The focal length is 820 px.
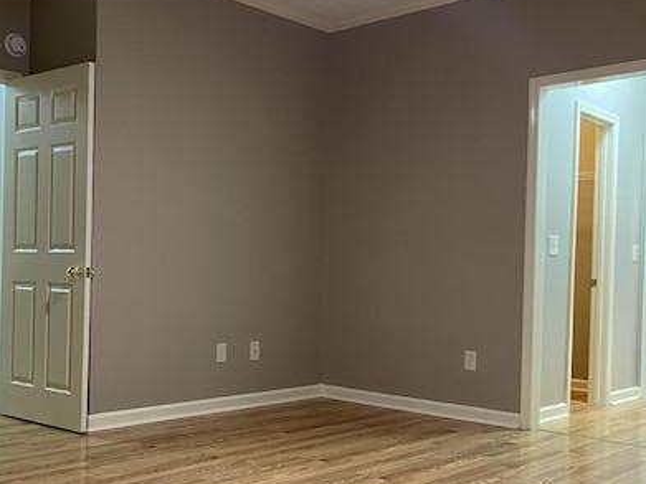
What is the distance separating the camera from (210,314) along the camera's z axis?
5.10 meters

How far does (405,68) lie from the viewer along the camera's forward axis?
217 inches

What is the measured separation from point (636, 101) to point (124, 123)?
148 inches

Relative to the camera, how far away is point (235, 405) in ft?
17.2

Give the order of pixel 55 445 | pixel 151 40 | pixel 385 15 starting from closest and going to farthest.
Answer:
pixel 55 445 → pixel 151 40 → pixel 385 15

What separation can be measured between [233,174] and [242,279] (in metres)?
0.68

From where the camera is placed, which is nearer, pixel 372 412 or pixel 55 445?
pixel 55 445

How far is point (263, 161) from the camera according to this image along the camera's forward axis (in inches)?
216

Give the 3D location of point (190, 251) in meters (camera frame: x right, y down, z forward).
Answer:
(-0.81, 0.06, 4.98)

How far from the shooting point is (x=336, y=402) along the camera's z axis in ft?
18.6

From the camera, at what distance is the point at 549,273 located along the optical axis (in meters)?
5.21

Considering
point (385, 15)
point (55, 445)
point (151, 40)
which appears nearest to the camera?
point (55, 445)

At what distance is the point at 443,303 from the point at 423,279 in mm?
208

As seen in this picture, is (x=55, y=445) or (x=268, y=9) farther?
(x=268, y=9)

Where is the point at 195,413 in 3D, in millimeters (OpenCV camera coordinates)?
(-779, 1053, 4956)

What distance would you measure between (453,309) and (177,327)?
1.72m

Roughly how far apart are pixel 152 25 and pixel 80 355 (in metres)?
1.93

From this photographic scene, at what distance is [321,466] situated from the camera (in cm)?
378

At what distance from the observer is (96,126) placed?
4.45 metres

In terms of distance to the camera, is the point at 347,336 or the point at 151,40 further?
the point at 347,336

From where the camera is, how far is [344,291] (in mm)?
5805

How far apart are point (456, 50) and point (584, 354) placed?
9.03 ft

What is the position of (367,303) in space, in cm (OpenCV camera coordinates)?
(30, 42, 567)
